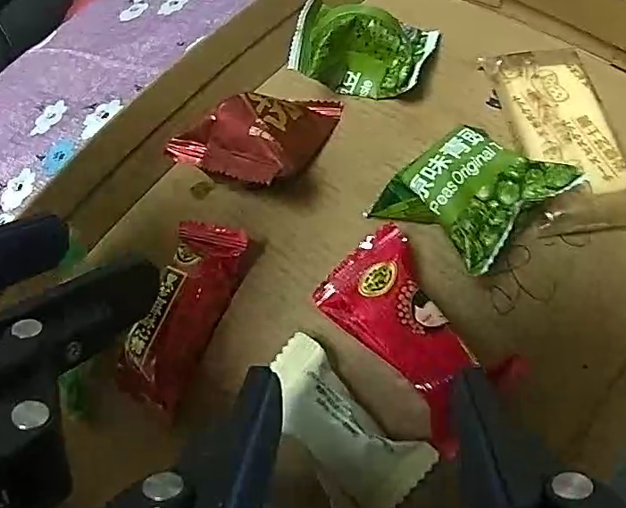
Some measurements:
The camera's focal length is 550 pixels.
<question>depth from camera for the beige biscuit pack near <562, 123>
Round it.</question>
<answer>I'd estimate 18 cm.</answer>
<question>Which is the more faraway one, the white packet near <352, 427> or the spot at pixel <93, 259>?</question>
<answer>The spot at pixel <93, 259>.</answer>
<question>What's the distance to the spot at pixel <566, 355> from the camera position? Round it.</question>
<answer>15 cm or so.</answer>
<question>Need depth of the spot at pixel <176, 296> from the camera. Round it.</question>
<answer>It's 18 cm away.</answer>
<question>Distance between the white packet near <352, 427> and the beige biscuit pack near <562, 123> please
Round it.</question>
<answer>Somewhere around 13 cm.</answer>
